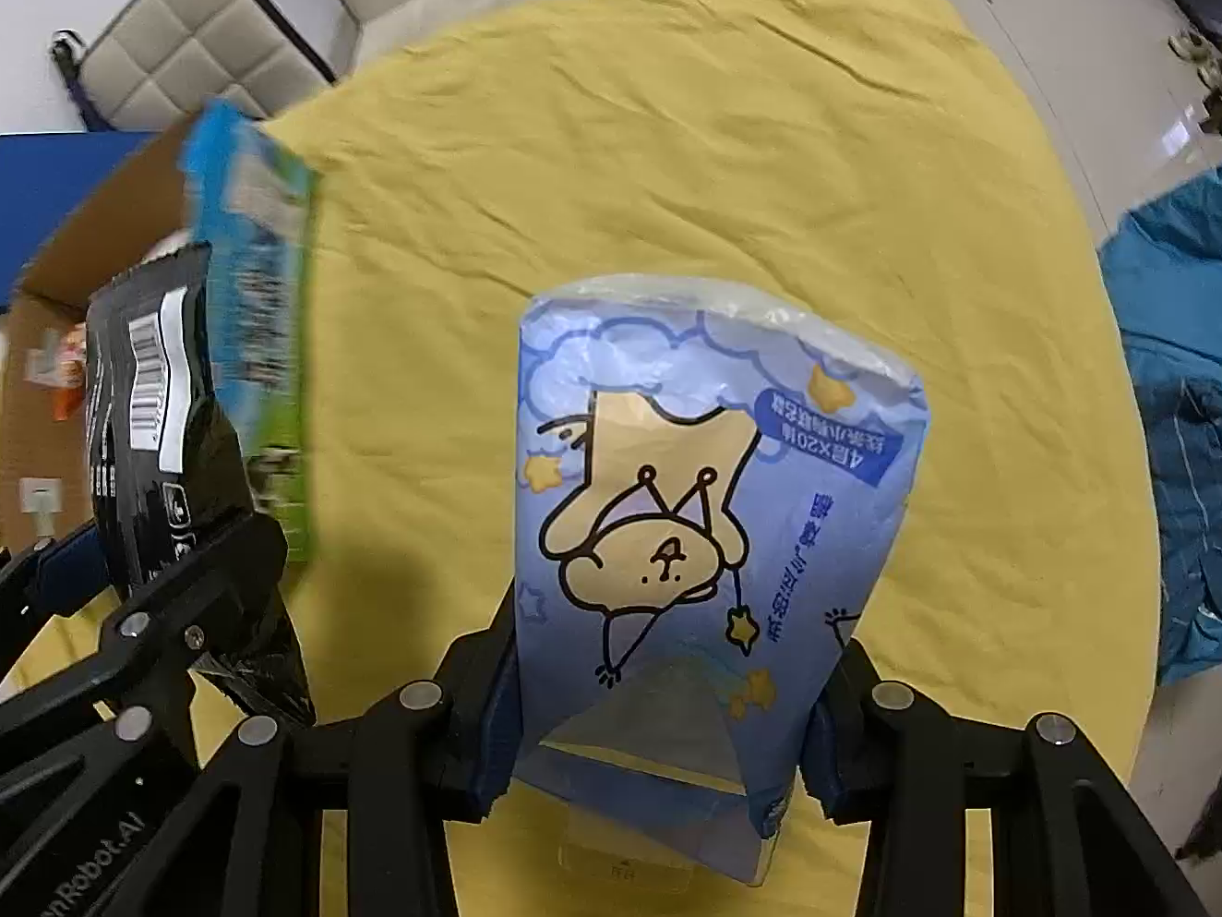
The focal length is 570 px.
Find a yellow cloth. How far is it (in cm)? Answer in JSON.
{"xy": [658, 138], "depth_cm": 26.1}
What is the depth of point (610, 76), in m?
0.275
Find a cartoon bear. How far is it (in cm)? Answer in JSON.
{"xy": [705, 515], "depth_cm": 7.6}
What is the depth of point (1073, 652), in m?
0.187
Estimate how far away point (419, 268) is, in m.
0.280
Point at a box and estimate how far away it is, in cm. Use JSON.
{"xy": [253, 295], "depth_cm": 24.9}
